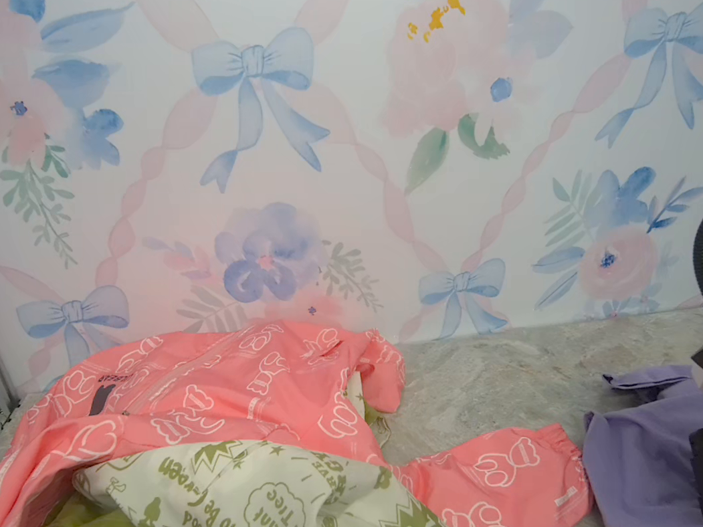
farther of pixel <120, 142> and pixel <558, 462>:
Pixel <120, 142>.
lavender cloth pixel:
<656, 471>
